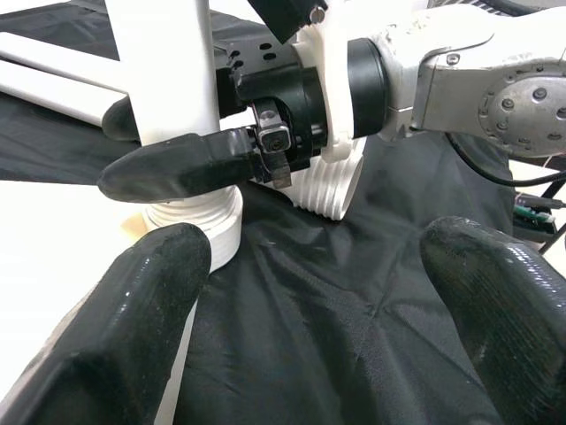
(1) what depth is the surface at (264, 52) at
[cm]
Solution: 15.7 cm
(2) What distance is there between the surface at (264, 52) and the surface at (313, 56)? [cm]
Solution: 2.1 cm
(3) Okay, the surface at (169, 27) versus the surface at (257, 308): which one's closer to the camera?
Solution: the surface at (169, 27)
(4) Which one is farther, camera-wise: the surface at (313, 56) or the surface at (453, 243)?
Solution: the surface at (313, 56)
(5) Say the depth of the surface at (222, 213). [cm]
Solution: 21.6 cm
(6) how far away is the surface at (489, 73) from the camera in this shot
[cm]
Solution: 15.6 cm
